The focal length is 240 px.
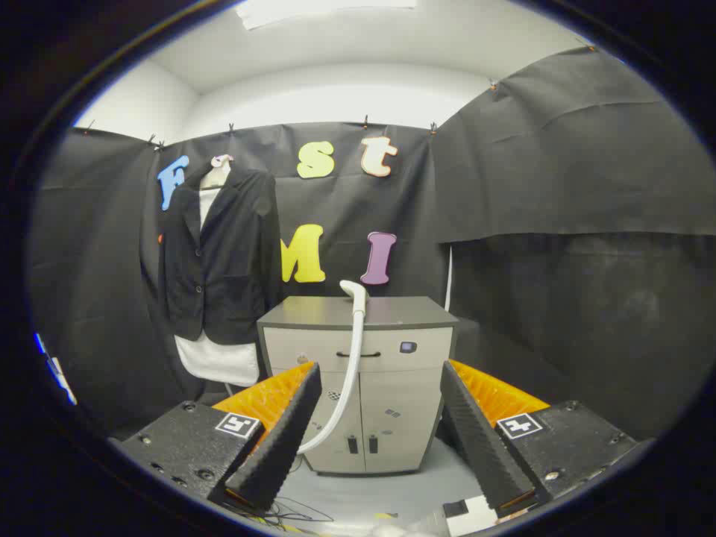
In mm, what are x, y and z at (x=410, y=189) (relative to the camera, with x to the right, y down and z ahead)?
(270, -488, 1196)

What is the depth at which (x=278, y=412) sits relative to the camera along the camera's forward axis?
8.8 cm

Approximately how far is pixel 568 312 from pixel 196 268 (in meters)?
1.100

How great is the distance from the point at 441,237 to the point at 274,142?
110.3 centimetres

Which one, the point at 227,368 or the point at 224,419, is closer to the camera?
the point at 224,419

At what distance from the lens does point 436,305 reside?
0.733 meters

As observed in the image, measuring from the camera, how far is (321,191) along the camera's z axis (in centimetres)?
117.9

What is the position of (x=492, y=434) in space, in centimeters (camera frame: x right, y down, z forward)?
(4.9, 7.4, 5.8)

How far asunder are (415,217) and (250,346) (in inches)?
40.57

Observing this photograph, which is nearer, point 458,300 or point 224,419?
point 224,419

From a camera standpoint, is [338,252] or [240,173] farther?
[338,252]

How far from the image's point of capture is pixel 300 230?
116.5 centimetres

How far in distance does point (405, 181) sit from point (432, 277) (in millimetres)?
602

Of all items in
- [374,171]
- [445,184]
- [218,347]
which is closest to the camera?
[218,347]

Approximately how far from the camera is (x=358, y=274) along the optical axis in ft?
4.096

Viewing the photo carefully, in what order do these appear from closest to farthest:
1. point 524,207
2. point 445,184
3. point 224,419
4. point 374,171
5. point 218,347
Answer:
point 224,419 < point 524,207 < point 218,347 < point 445,184 < point 374,171

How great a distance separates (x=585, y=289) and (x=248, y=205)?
1000mm

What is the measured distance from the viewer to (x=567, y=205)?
15.45 inches

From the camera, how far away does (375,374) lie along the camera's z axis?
1.957 ft

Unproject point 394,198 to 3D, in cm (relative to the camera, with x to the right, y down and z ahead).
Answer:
(18.5, -42.1, 119.2)

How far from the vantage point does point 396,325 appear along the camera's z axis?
57.5 centimetres

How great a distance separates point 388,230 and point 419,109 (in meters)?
0.902

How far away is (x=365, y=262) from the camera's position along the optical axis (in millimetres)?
1246
